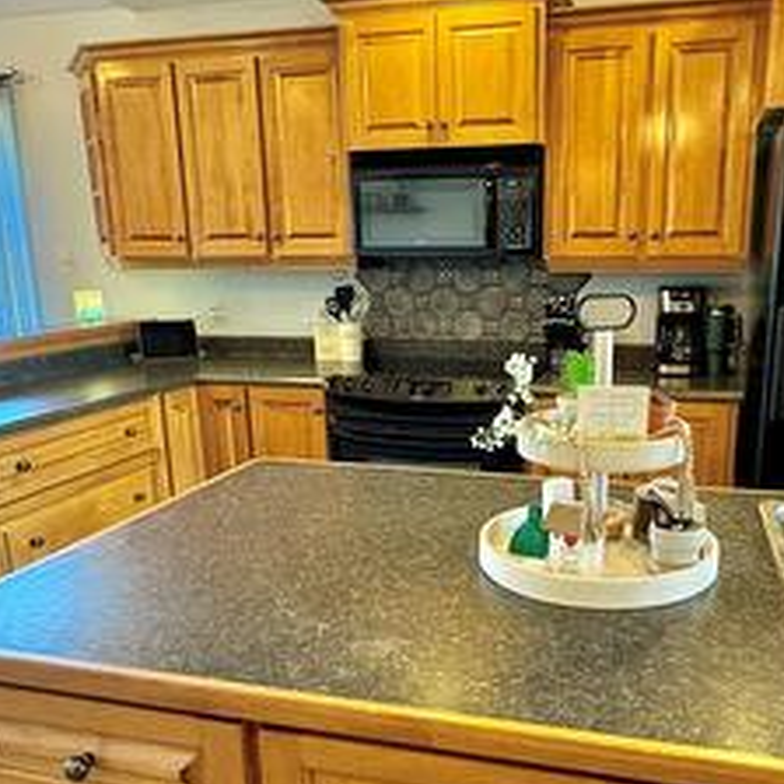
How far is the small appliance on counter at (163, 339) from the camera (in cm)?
408.6
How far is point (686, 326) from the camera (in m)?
3.400
